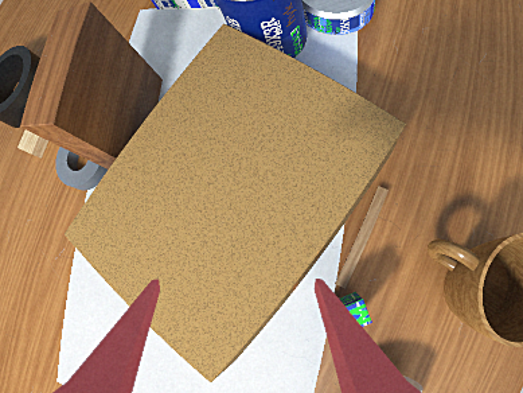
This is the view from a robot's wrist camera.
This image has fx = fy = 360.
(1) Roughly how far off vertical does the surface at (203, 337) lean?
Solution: 90 degrees.
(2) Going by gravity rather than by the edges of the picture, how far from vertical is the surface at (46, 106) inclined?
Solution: 90 degrees.
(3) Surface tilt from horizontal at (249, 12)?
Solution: 90 degrees.
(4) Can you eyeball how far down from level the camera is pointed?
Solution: 75 degrees.
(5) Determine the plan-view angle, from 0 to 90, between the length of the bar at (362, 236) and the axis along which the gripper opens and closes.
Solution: 63 degrees.
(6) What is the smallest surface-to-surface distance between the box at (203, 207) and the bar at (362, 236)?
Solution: 6 millimetres.
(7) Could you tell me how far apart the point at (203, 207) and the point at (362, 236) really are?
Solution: 133 millimetres.
